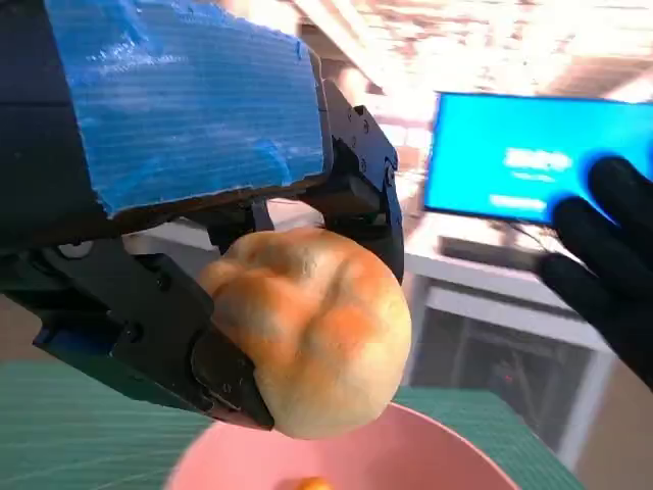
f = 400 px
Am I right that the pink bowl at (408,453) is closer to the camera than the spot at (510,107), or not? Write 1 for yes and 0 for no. 1
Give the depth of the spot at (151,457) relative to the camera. 0.332 m from the camera.
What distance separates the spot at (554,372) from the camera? Its depth is about 1.204 m.
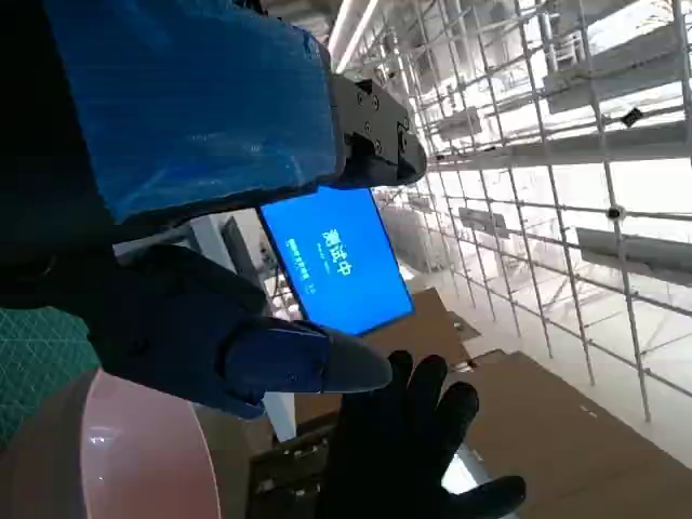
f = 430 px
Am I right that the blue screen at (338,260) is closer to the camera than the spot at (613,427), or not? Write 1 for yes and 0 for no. 1
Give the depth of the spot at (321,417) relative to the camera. 3.251 m from the camera.
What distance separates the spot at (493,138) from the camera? Its depth is about 3.953 m.
